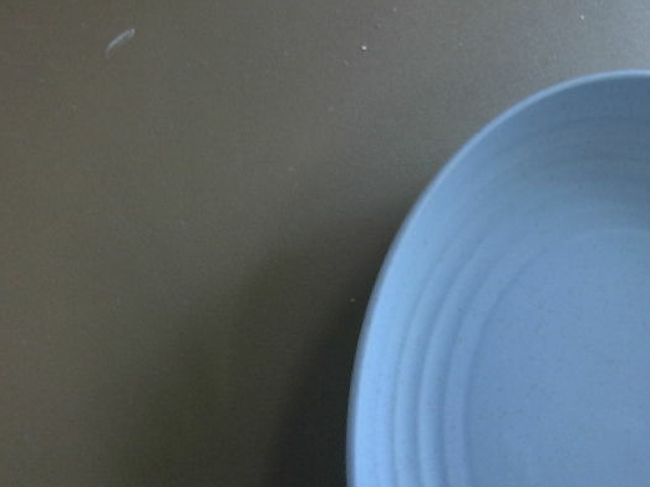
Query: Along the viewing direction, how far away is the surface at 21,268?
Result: 0.151 meters, roughly.
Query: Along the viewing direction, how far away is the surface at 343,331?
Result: 0.171 meters, roughly.
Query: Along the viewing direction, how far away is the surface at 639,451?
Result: 0.184 meters, roughly.
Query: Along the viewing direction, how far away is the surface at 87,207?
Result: 0.158 meters, roughly.
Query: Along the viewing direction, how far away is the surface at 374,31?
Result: 0.191 meters, roughly.
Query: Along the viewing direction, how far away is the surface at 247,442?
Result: 0.158 meters, roughly.
